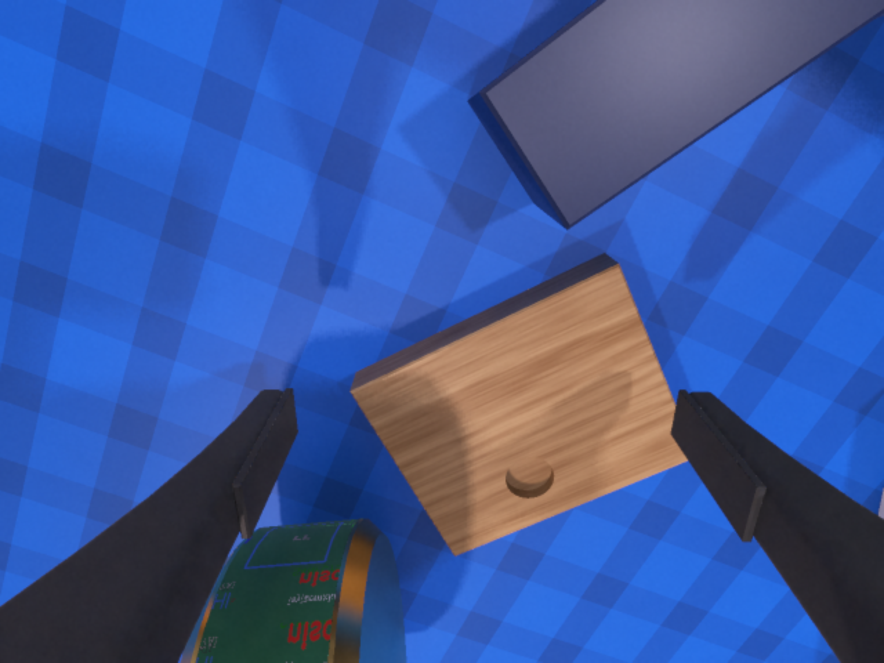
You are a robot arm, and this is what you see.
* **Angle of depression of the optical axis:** 69 degrees
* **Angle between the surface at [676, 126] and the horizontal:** 0 degrees
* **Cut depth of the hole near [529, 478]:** 0.4 centimetres
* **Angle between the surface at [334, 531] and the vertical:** 22 degrees
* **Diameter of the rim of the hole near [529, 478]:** 1.3 centimetres
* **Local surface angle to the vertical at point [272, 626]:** 18 degrees
